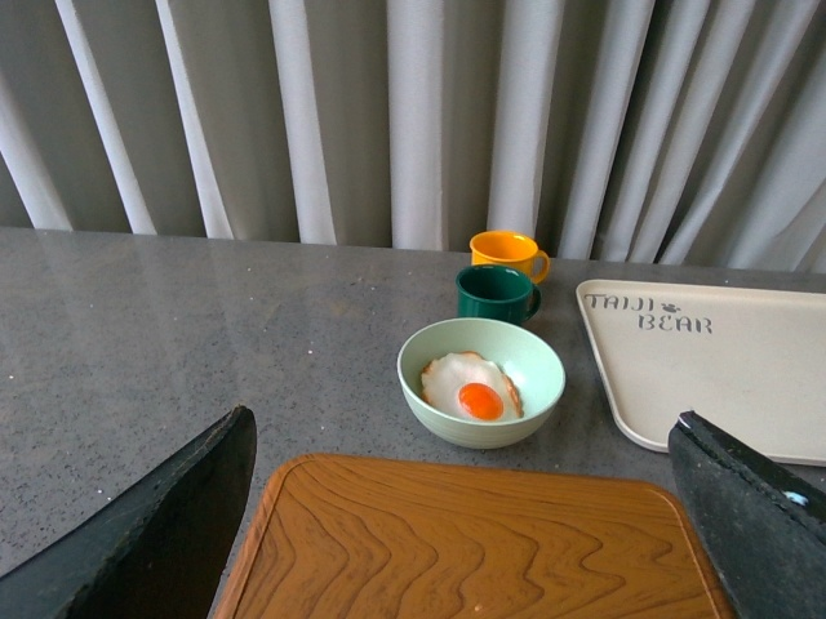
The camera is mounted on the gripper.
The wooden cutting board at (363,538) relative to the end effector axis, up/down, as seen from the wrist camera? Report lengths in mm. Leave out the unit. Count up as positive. -209
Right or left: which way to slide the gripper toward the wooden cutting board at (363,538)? left
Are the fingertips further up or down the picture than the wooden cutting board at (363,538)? up
